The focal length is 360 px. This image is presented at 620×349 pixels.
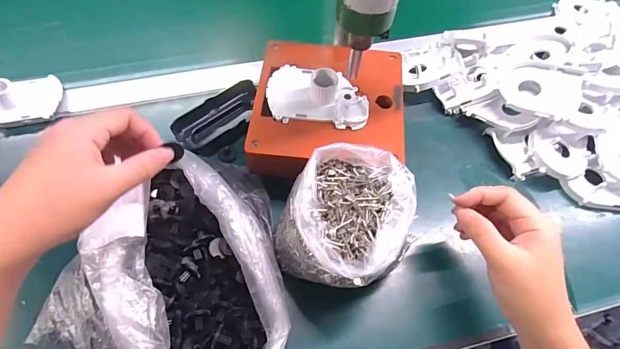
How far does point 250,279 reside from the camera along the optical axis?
299mm

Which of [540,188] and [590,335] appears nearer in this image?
[540,188]

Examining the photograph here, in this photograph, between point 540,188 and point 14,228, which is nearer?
point 14,228

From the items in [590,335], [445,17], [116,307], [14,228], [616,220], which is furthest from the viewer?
[445,17]

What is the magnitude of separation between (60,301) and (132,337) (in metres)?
0.095

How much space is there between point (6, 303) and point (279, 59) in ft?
1.002

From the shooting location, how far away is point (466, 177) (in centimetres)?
41.7

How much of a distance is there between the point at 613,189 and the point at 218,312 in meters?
0.427

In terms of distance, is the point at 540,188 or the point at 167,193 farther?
the point at 540,188

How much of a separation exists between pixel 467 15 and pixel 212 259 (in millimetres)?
1967

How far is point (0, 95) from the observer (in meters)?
0.409

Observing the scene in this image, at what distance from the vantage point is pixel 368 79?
384 millimetres

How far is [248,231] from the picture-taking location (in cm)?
30.8

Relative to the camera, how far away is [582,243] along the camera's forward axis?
0.380 m

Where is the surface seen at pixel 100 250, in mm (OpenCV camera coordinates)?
(-167, 61, 291)

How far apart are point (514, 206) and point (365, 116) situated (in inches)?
5.96

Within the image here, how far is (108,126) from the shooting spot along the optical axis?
23.8 cm

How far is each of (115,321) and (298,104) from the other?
242mm

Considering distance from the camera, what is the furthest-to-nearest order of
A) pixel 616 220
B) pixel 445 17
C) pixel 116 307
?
pixel 445 17, pixel 616 220, pixel 116 307

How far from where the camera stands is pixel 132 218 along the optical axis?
1.013 ft

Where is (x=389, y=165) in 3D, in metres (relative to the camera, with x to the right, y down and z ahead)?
(0.070, -0.008, 0.320)

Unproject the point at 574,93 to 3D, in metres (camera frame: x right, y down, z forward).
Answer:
(0.290, -0.088, 0.400)

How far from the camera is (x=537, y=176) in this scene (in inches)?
16.19
